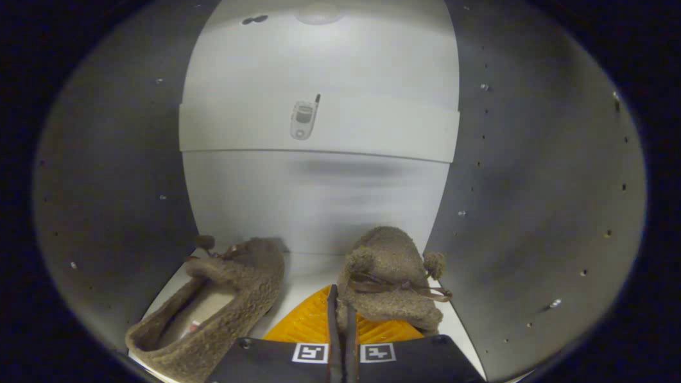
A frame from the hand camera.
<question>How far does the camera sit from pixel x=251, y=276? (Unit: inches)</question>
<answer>5.8 inches</answer>
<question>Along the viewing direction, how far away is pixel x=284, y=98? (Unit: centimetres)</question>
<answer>20.0 centimetres</answer>
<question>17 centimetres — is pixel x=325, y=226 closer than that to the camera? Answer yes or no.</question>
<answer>no</answer>
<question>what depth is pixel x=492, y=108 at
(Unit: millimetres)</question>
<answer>145 millimetres</answer>
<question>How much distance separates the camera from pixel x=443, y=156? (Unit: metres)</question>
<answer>0.225 metres</answer>
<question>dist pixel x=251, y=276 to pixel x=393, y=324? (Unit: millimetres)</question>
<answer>118 millimetres</answer>
